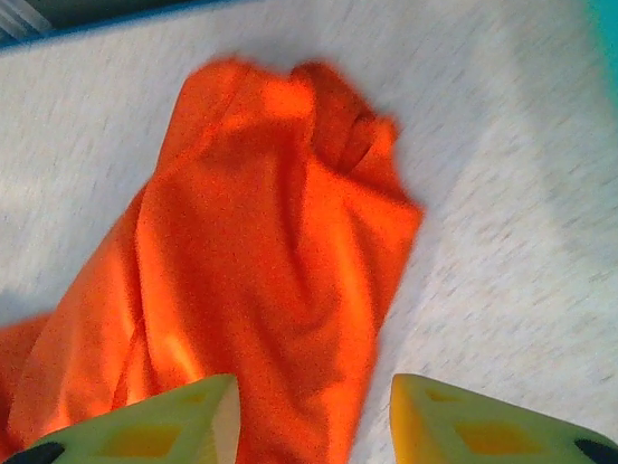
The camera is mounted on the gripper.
Would you say the spot at pixel (441, 140) or the spot at pixel (606, 352) is farther from the camera?
(1) the spot at pixel (441, 140)
(2) the spot at pixel (606, 352)
-> (1)
Find the depth of the inside-out t-shirt at (273, 240).
(1) 1.5 inches
(2) 13.0 inches
(3) 3.1 inches
(4) 6.4 inches
-> (2)
If I'm looking through this camera, how far away is the spot at pixel (282, 170)?
(1) 23.0 inches
(2) 40.3 inches
(3) 13.2 inches
-> (3)
Any idea how far the spot at pixel (441, 140) is from the inside-out t-shirt at (273, 240)?
(1) 6.0 inches
(2) 2.9 inches
-> (1)
If I'm looking through this camera, how far away is the spot at pixel (544, 169)?
(1) 12.3 inches
(2) 5.8 inches
-> (1)
